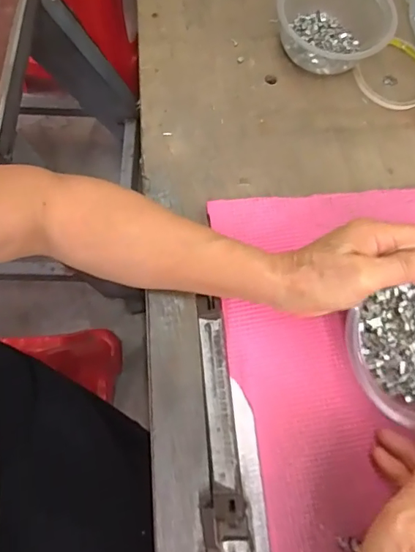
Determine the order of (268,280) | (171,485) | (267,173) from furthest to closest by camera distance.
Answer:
(267,173)
(171,485)
(268,280)

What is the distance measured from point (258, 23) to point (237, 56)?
5.2 centimetres

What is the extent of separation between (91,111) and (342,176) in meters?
0.730

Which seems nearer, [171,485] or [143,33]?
[171,485]

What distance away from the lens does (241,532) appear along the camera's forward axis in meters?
0.370

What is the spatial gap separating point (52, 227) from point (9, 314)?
0.758m

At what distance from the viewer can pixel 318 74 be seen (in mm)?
446

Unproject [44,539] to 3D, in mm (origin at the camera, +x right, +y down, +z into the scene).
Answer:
(-154, 229, 502)

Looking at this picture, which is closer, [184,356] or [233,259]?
[233,259]

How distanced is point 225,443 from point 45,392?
0.261 meters

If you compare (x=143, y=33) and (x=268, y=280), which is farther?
(x=143, y=33)

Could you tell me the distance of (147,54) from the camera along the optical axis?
1.429 feet

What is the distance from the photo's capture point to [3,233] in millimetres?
331

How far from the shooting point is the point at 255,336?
40.1 centimetres

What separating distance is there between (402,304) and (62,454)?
36.4 cm

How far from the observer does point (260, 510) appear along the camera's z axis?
15.06 inches

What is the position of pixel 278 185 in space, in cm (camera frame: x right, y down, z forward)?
(6.7, -9.1, 43.1)

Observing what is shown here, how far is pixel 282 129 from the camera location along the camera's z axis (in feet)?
1.446

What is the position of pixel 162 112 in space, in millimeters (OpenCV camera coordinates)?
(-46, -168, 434)

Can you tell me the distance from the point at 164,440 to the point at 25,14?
488 millimetres

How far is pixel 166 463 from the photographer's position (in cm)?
39.5

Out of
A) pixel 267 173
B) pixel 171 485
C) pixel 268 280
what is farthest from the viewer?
pixel 267 173

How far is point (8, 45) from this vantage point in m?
0.471
